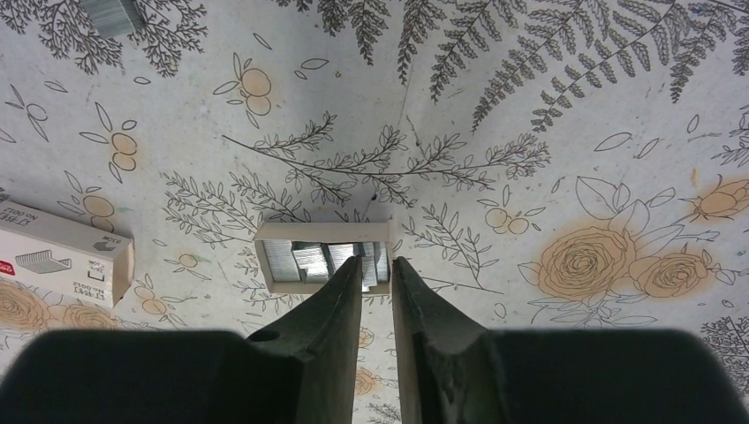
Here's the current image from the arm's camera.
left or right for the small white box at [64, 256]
Left

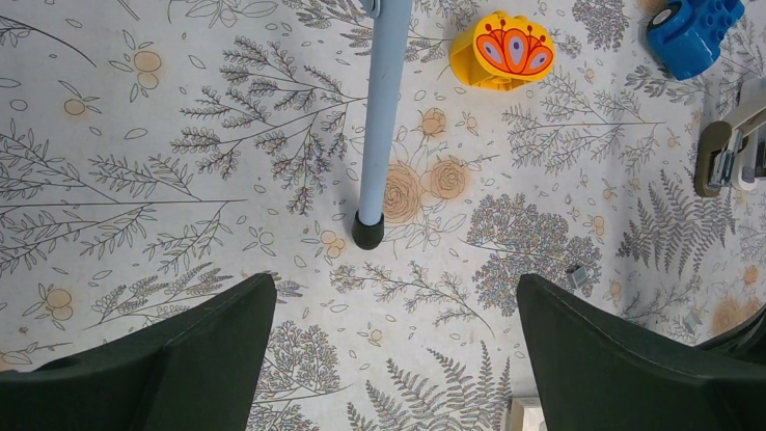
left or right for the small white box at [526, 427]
Right

